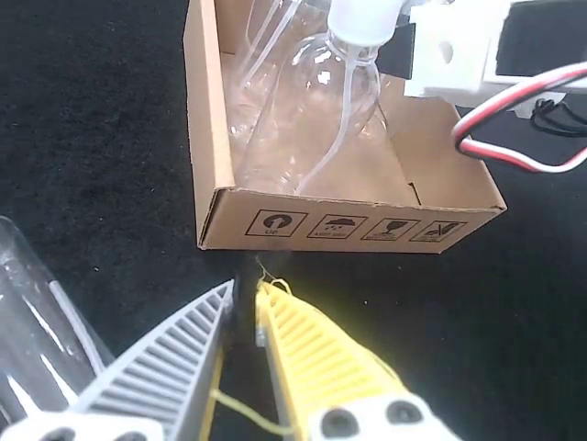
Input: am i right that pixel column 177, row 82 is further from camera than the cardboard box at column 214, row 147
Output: yep
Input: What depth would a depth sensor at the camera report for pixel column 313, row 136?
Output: around 185 mm
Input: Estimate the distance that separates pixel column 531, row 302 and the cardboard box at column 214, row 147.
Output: around 226 mm
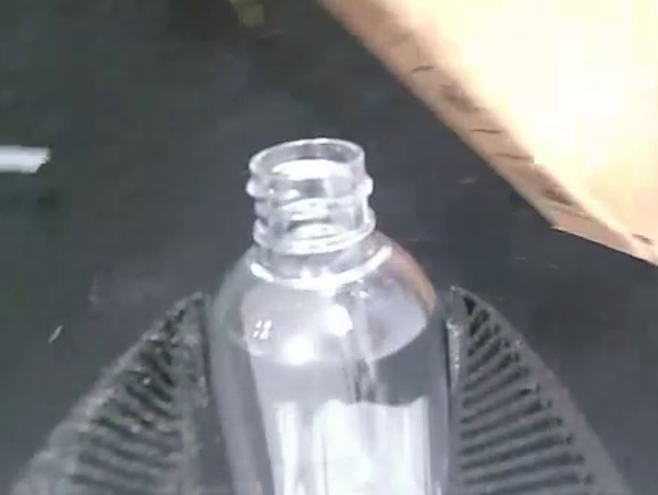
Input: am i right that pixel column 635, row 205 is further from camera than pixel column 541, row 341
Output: nope
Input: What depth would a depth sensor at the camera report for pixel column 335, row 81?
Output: around 194 mm
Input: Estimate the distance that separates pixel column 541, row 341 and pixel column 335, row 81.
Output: around 100 mm
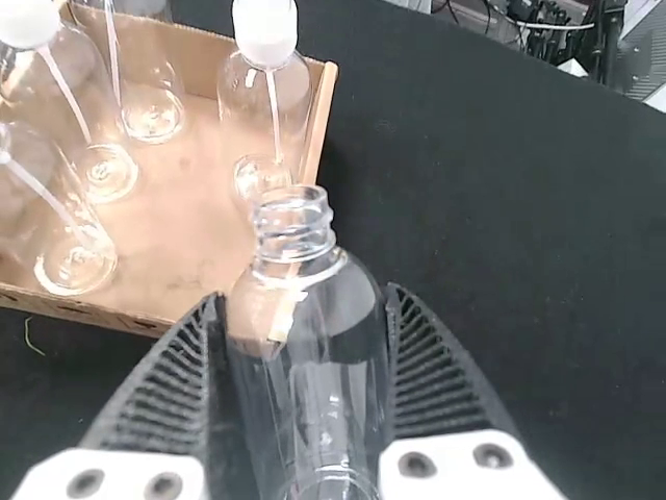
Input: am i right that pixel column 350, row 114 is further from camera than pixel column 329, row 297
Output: yep
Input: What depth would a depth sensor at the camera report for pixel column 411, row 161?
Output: around 309 mm
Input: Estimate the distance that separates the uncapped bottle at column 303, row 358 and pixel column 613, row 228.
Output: around 280 mm
